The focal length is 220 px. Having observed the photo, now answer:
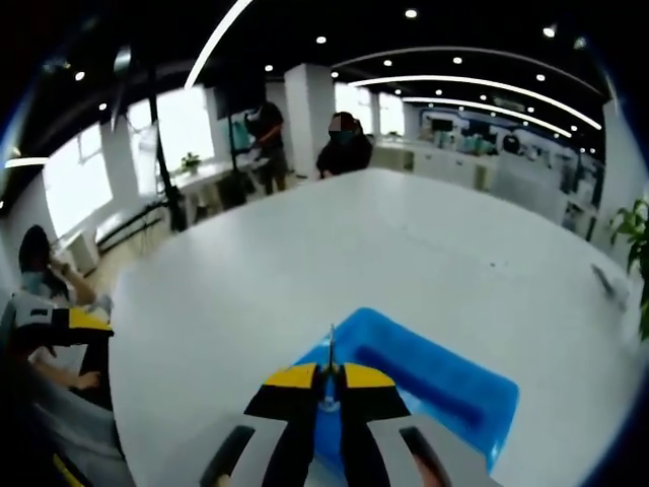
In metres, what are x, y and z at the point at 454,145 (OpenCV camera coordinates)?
(2.665, -2.363, 3.492)

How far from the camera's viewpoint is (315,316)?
0.857 ft

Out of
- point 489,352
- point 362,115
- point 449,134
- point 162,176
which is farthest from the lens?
point 362,115

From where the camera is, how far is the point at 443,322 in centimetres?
23.1

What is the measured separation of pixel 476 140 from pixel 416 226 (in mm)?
4451

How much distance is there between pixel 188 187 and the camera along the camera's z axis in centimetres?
160.5

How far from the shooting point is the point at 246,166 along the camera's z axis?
5.912ft

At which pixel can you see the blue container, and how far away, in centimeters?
(456, 380), 13.9 centimeters

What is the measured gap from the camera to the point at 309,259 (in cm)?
36.6

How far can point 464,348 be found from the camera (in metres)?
0.193

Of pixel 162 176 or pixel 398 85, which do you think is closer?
pixel 162 176

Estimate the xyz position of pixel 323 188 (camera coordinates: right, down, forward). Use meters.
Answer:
(-0.014, -0.250, 0.742)

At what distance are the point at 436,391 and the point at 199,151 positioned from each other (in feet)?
14.319

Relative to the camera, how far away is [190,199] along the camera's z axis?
1.715 meters

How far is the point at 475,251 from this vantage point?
35.2 centimetres

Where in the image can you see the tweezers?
(332, 346)

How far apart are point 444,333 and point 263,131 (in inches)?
93.85

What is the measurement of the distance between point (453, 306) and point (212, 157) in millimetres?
4338

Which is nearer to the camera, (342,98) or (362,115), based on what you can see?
(342,98)
